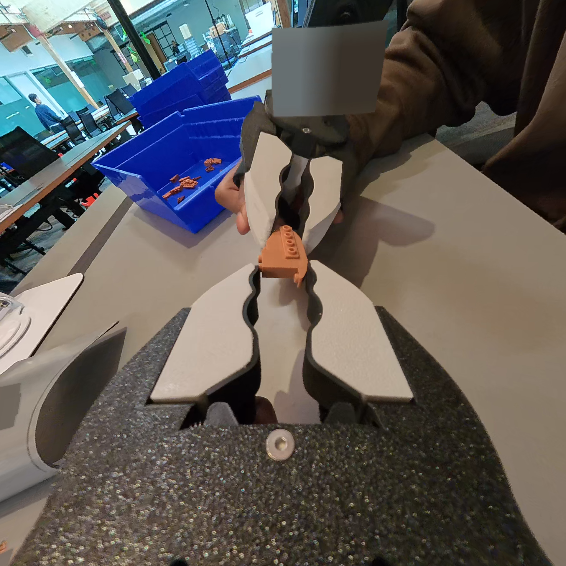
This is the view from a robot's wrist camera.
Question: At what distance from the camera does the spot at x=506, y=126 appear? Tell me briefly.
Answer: 14.3 in or so.

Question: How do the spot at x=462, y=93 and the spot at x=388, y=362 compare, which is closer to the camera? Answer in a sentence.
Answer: I'd say the spot at x=388, y=362.

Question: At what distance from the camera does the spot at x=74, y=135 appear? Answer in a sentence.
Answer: I'd estimate 170.8 in.

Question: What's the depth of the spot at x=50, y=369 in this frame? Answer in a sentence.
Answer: I'd say 7.8 in.

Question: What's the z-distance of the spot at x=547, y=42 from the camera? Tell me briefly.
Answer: About 7.7 in.

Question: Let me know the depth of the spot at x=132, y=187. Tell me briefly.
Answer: Roughly 14.6 in.

